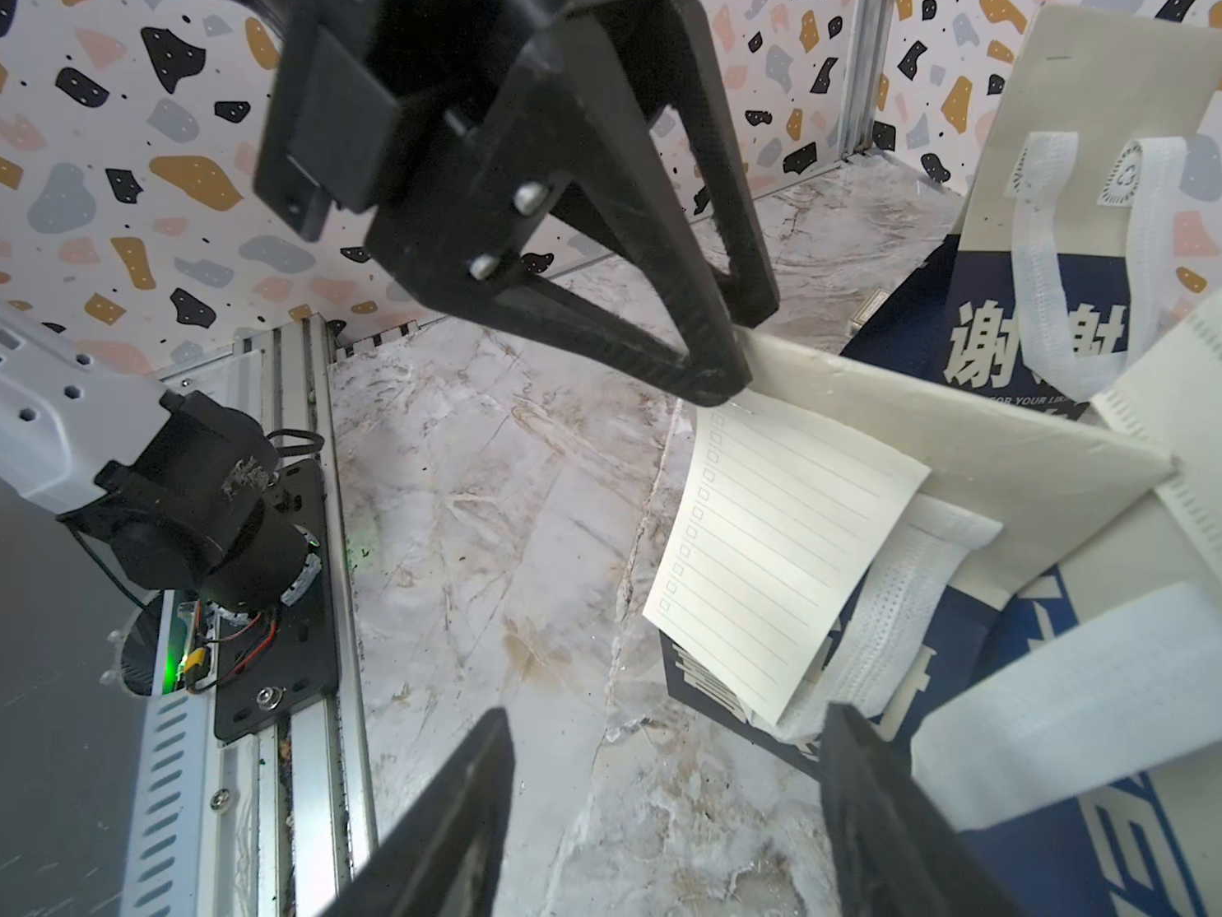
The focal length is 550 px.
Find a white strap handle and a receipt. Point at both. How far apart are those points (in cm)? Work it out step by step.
White strap handle: at (901, 605), depth ≈ 19.9 cm
Receipt: at (782, 553), depth ≈ 20.3 cm
Offset across the image ≈ 4.5 cm
Depth offset = 20.3 - 19.9 = 0.4 cm
Straight-line distance = sqrt(offset across the image^2 + depth offset^2) = sqrt(4.5^2 + 0.4^2) = 4.5 cm
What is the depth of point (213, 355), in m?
0.585
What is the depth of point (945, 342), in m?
0.300
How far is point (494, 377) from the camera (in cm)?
52.8
